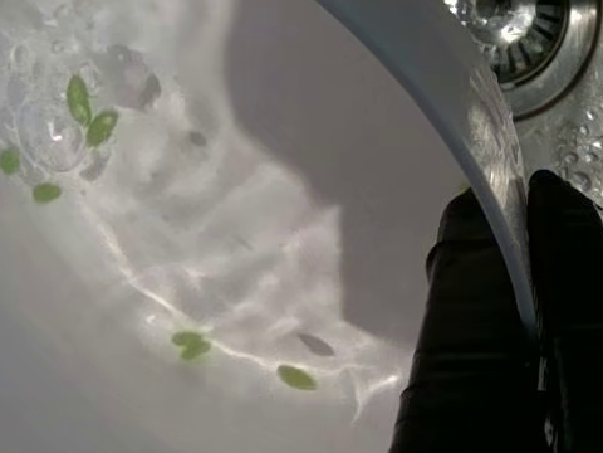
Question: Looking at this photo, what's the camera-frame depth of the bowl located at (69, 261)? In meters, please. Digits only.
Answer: 0.183

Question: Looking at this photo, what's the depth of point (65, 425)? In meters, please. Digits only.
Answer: 0.177

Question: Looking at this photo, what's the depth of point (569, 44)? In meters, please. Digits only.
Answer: 0.371

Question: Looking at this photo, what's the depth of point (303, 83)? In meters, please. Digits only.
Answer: 0.164

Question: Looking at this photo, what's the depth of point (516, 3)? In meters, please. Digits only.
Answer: 0.377

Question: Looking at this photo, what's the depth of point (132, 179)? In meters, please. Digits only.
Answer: 0.178

